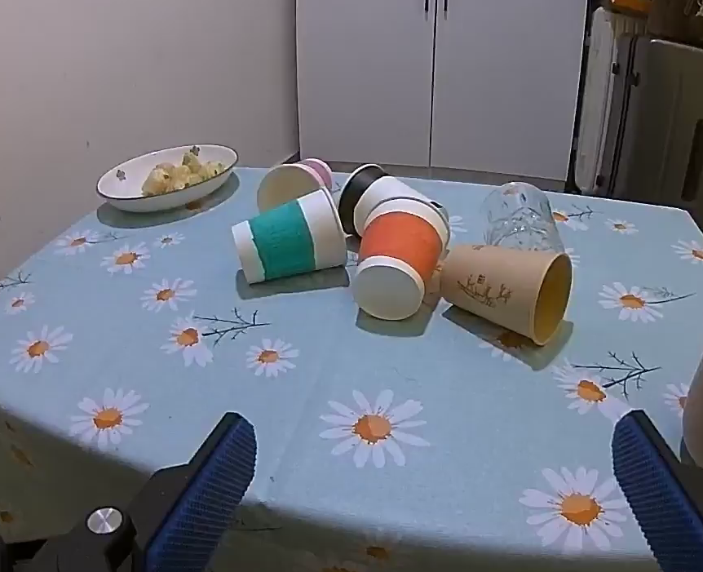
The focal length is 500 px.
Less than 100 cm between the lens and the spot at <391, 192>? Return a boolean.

true

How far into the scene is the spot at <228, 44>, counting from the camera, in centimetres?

132.8 cm or so.

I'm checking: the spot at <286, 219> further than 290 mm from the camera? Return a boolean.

true

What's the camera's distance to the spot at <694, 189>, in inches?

Depth: 41.4 in.

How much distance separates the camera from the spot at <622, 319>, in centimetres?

37.5 cm or so.

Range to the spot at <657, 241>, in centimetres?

I'd estimate 48.9 cm.

